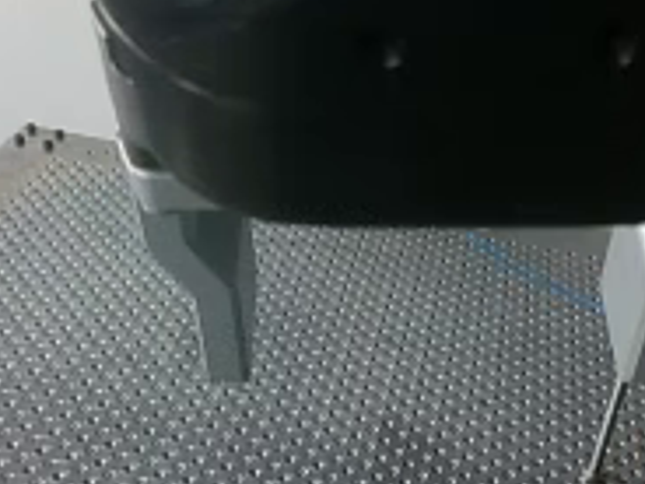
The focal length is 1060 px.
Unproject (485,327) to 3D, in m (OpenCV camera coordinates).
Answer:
(0.138, 0.073, 0.894)

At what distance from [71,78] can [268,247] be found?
772 mm

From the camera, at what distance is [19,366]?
30.75 inches

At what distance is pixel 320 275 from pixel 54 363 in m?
0.257

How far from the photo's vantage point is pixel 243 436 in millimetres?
735

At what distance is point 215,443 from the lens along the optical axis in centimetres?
72.7

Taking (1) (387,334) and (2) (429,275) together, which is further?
(2) (429,275)

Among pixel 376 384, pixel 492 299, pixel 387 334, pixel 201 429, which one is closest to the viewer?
pixel 201 429

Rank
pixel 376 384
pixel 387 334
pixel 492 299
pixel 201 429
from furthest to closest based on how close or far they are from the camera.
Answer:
pixel 492 299 > pixel 387 334 > pixel 376 384 > pixel 201 429

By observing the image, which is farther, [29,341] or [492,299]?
[492,299]

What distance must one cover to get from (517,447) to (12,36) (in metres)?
1.138

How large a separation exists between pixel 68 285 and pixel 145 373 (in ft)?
0.451

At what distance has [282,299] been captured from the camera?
897 millimetres

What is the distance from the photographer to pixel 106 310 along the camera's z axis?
855 mm

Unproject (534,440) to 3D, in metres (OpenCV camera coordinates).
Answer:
(0.155, 0.144, 0.765)

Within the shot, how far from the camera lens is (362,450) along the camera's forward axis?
73.5 centimetres

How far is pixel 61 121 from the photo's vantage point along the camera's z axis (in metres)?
1.668

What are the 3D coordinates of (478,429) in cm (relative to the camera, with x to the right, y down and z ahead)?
(11.4, 13.7, 77.0)

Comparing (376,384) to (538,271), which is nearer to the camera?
(376,384)

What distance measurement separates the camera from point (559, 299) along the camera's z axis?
3.104ft

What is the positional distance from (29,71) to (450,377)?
3.405 feet

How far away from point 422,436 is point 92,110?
41.05 inches

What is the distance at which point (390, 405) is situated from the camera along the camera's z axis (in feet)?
2.575
